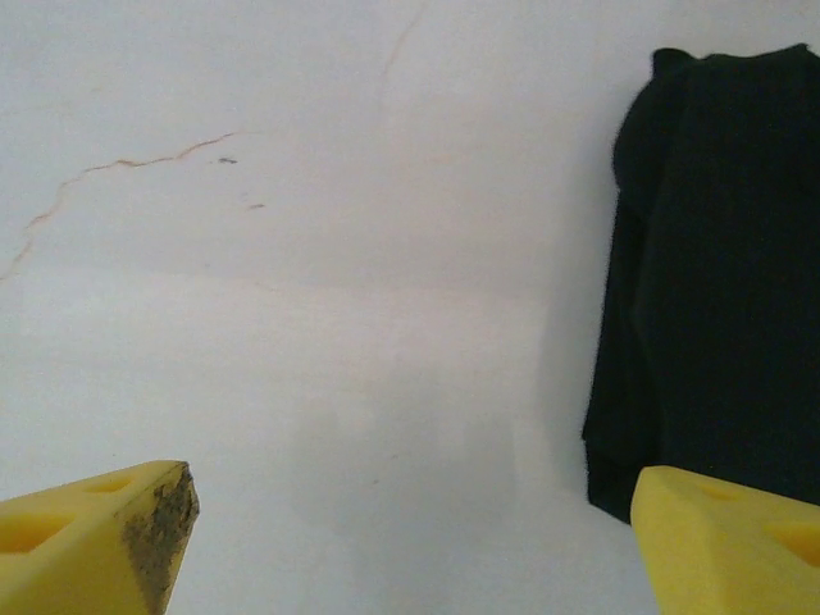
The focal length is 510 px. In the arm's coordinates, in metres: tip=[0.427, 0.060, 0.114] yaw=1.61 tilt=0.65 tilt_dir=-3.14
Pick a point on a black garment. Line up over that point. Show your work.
Black garment: at (707, 383)
Where the gripper would land: (406, 445)
Error right in the picture ≈ 0.083 m
Error up in the picture ≈ 0.021 m
Picture right, in the arm's axes = (cos(yaw), sin(yaw)) = (cos(1.61), sin(1.61)) = (-0.039, 0.999)
Picture up, in the arm's axes = (-sin(yaw), cos(yaw)) = (-0.999, -0.039)
Move = error right · picture right + error up · picture up = 0.083 · (-0.039, 0.999) + 0.021 · (-0.999, -0.039) = (-0.024, 0.082) m
Goal = tip + move = (0.427, 0.060) + (-0.024, 0.082) = (0.403, 0.142) m
Length of the move = √((-0.024)² + 0.082²) = 0.085 m
Lined up before the move (within 0.02 m)? 0.085 ≥ 0.02, so no
